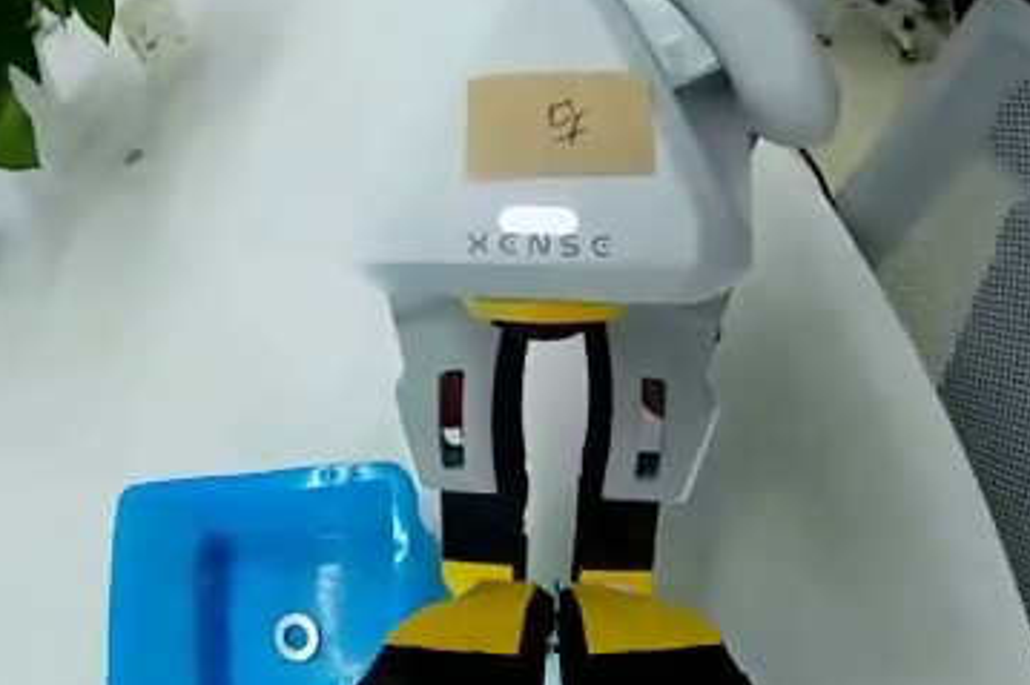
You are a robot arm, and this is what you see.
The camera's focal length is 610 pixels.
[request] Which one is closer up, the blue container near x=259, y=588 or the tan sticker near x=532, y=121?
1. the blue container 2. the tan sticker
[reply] 2
